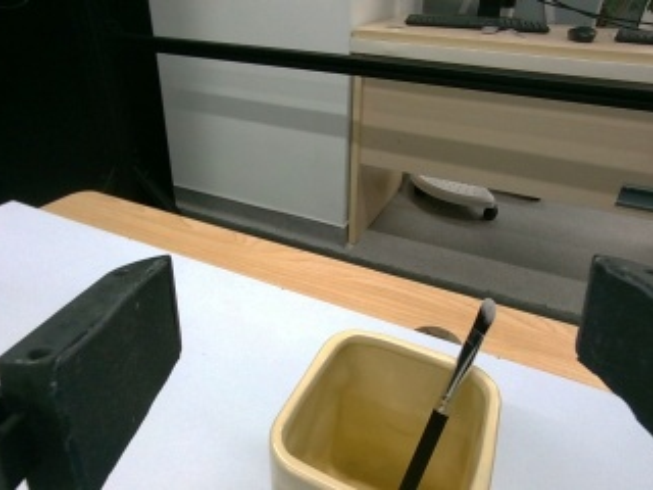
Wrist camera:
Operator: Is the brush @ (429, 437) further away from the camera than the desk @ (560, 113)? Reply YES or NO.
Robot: NO.
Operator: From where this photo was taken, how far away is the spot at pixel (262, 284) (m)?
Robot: 0.431
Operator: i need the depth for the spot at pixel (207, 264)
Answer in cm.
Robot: 46.0
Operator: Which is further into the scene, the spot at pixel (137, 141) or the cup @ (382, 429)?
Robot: spot at pixel (137, 141)
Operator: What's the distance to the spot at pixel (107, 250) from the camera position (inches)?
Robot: 19.0
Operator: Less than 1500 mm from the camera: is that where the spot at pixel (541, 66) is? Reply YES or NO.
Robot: YES.
